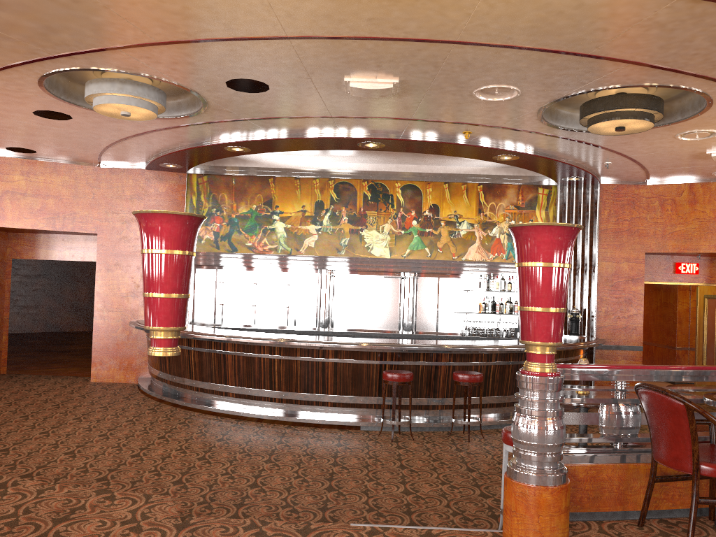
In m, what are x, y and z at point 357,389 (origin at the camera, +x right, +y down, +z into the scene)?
(0.00, 1.36, 7.52)

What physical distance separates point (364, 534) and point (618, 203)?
8.49m

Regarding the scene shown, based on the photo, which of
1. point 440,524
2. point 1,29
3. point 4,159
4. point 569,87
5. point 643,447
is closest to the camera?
point 643,447

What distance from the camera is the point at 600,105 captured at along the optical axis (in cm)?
615

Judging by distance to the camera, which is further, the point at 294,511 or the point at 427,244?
the point at 427,244

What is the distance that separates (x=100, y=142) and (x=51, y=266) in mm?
13430

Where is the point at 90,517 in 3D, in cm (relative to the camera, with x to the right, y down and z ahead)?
(-142, 127, 329)

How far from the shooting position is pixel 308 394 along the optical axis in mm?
7594

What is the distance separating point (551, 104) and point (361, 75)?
2017 millimetres

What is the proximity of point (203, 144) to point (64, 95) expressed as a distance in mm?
2039

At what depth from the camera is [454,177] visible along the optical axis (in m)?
10.4

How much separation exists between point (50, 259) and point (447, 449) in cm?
783

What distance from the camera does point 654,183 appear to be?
10.1m

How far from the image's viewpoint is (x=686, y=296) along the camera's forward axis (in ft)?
41.1

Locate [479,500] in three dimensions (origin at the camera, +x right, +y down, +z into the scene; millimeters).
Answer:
(976, 1801, 4987)

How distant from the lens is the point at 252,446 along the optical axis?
644 cm

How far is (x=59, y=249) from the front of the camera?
10.8 m

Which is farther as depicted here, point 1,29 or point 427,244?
point 427,244

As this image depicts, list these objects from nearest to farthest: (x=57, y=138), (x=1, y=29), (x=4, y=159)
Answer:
1. (x=1, y=29)
2. (x=57, y=138)
3. (x=4, y=159)

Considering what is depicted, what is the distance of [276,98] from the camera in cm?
638

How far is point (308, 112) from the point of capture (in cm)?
687

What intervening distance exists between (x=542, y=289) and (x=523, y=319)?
0.63ft

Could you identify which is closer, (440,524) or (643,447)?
(643,447)
